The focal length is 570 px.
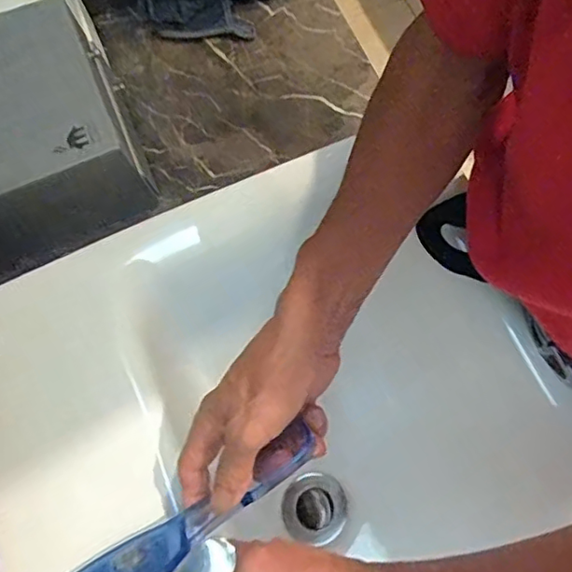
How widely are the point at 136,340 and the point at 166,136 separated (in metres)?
0.227

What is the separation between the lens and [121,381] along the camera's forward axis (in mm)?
486

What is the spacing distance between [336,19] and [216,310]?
0.360m

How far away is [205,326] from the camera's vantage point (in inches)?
20.52

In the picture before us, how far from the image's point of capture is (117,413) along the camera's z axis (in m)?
0.478

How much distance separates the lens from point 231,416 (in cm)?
36.0

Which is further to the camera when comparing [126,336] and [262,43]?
[262,43]

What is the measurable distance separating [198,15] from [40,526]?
19.45 inches

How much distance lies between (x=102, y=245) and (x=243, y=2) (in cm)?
33.1

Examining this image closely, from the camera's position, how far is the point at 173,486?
444mm

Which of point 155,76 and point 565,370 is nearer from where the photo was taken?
point 565,370

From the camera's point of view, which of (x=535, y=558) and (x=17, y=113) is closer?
(x=535, y=558)

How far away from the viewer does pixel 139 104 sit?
604 millimetres

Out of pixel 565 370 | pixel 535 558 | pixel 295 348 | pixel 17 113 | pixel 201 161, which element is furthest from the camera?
pixel 201 161

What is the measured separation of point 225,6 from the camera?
0.612m

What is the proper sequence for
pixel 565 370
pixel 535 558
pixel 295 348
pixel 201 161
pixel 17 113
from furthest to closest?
pixel 201 161, pixel 17 113, pixel 565 370, pixel 295 348, pixel 535 558

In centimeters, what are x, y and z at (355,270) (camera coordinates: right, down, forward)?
(4.5, -1.1, 36.8)

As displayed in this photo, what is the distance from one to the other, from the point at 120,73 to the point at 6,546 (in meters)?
0.439

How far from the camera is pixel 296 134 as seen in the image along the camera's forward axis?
59.8cm

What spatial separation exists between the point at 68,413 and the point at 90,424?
0.70 inches

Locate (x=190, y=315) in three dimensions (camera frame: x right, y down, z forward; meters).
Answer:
(-0.081, 0.023, 0.515)

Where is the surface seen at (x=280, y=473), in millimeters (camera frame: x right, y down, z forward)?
(-2, 115, 381)

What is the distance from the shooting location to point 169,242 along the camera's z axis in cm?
49.7
